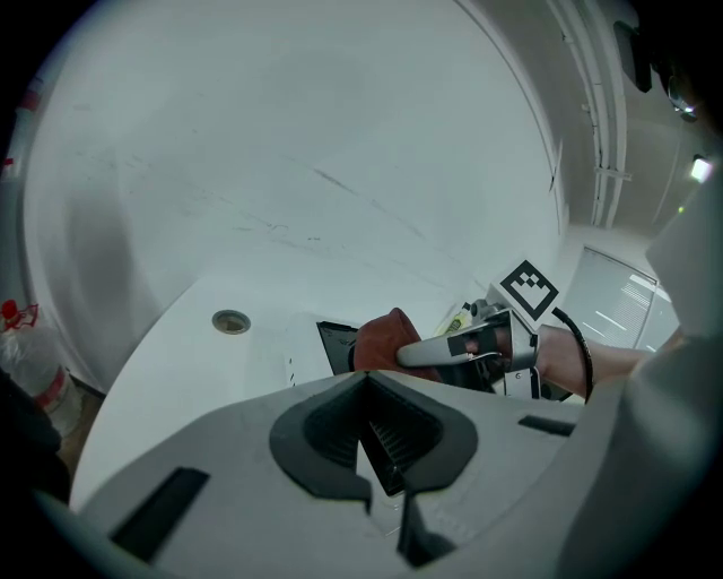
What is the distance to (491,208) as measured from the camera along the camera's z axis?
1.816ft

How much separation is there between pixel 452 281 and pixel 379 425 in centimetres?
64.0

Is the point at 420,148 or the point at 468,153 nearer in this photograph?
the point at 420,148

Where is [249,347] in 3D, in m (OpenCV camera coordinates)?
(-0.182, 0.094, 0.233)

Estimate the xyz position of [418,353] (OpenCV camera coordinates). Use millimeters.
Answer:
(59, 69, 171)

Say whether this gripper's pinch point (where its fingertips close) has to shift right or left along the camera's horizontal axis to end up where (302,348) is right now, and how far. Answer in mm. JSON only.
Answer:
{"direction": "left", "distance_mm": 81}

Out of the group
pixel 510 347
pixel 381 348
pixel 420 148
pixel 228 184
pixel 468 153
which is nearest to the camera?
pixel 510 347

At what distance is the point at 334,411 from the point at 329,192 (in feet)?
1.242

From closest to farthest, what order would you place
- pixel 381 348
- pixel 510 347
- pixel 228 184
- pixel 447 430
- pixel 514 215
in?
pixel 447 430, pixel 510 347, pixel 381 348, pixel 228 184, pixel 514 215

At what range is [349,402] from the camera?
80 millimetres

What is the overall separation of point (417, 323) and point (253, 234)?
1.971ft

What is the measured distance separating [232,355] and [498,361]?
1.123ft

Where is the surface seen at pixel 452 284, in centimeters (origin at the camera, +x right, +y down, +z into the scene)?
(35.1, -1.7, 63.0)

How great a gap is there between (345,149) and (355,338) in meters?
0.378

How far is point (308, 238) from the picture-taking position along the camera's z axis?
35.8cm

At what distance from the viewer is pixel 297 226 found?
0.339m

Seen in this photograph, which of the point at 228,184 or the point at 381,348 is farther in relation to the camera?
the point at 228,184

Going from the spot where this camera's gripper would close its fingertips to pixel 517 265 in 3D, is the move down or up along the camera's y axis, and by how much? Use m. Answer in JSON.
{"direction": "up", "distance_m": 0.079}

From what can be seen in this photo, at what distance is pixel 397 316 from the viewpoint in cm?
20.4

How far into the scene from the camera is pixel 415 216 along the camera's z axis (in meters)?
0.439

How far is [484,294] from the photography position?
0.791m

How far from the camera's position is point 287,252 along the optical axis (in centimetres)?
35.3

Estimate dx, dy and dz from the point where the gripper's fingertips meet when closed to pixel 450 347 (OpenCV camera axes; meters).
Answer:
(0.078, 0.005, 0.045)

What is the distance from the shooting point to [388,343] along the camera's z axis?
0.634ft

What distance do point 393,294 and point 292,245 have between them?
324mm

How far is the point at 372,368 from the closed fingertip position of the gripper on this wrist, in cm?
8.2

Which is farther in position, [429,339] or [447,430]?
[429,339]
